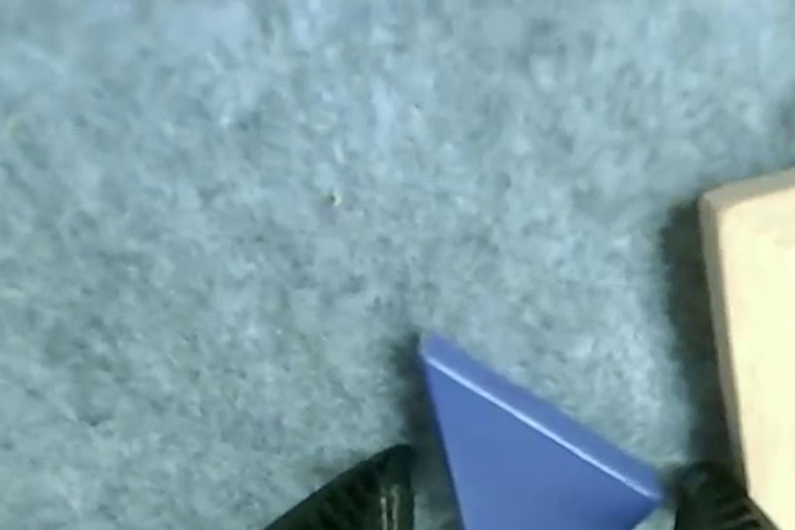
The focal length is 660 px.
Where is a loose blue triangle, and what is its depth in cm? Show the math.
Pixel: (535, 484)
Edges: (457, 495), (624, 452)
Apparent size = √((624 − 457)² + (495 − 452)²) = 172 px
Real size ≈ 2.8 cm
Depth = focal length × real size / apparent size = 660 × 2.8 / 172 = 10.7 cm
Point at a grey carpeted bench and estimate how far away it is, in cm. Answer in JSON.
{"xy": [192, 210], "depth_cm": 9.7}
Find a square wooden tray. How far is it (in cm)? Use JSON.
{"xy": [789, 313], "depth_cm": 9.3}
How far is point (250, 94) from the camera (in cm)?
9.0
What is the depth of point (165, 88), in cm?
9.0
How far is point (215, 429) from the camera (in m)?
0.114
